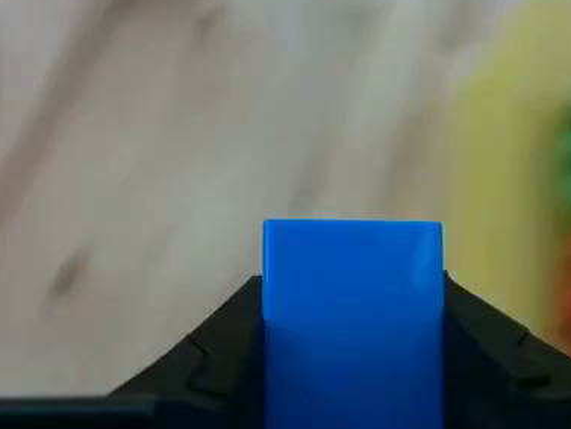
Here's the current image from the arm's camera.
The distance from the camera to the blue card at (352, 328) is 0.08 m.
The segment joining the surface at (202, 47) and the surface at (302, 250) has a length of 0.18 m.
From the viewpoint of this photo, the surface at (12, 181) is 0.21 m away.
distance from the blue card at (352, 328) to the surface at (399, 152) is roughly 0.18 m
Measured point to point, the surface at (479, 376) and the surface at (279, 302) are 0.03 m apart.
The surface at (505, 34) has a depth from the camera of 0.28 m.
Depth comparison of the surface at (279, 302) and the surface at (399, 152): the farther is the surface at (399, 152).
